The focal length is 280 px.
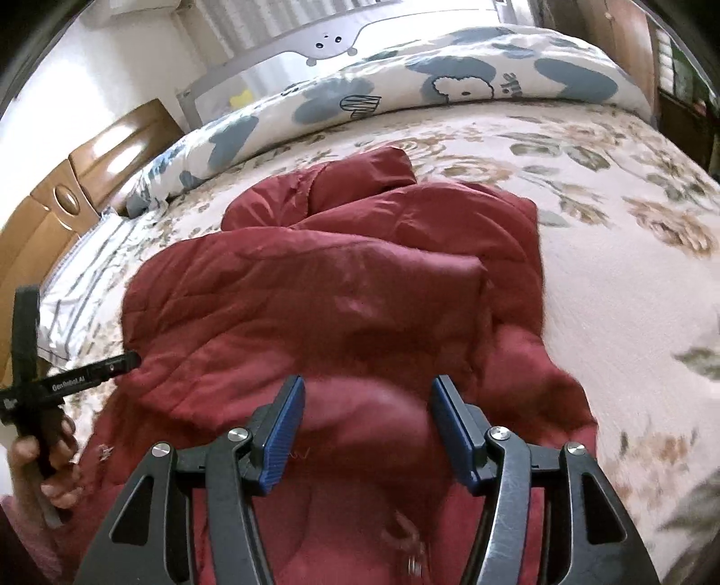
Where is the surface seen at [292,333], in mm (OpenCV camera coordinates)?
(-38, 13, 141)

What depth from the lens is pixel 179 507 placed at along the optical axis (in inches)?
1.92

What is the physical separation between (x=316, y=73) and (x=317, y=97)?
2.535 ft

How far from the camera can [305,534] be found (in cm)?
10.6

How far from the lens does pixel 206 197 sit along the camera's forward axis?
2.061 feet

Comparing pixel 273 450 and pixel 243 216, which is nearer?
pixel 273 450

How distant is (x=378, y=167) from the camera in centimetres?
27.3

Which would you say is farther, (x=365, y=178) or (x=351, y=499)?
(x=365, y=178)

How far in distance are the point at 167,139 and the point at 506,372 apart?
1.871 metres

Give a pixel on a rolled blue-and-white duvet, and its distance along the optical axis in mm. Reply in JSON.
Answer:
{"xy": [428, 90], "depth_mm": 517}

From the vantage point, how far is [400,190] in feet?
0.615

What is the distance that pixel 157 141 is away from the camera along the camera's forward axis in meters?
1.018

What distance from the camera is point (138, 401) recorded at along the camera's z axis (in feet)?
0.494

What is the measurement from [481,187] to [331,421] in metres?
0.186

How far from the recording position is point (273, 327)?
14.6 centimetres

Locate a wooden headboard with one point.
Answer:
(54, 202)

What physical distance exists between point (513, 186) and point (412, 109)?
46.8 centimetres

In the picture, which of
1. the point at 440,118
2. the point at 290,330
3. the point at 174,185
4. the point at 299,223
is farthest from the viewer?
the point at 174,185

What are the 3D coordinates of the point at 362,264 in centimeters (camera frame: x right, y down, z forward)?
(-0.2, -2.2, 13.9)
